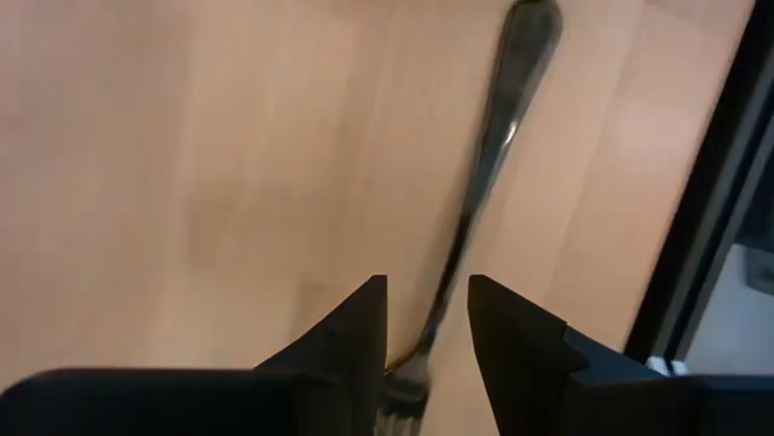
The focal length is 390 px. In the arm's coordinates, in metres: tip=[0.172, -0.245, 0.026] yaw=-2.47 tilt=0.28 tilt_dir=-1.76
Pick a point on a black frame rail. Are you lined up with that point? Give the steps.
Black frame rail: at (714, 230)
Where the gripper would land: (392, 251)
Gap right in the picture: about 0.146 m
Gap up in the picture: about 0.004 m
Picture right, in the arm's axes = (cos(yaw), sin(yaw)) = (cos(-2.47), sin(-2.47)) = (-0.783, -0.622)
Picture up, in the arm's axes = (-sin(yaw), cos(yaw)) = (0.622, -0.783)
Move = gap right * picture right + gap up * picture up = 0.146 * (-0.783, -0.622) + 0.004 * (0.622, -0.783) = (-0.112, -0.094) m
Goal = tip + move = (0.172, -0.245) + (-0.112, -0.094) = (0.060, -0.339) m
Length of the move = sqrt((-0.112)^2 + (-0.094)^2) = 0.146 m
Lined up (within 0.02 m)? 0.146 >= 0.02, so no
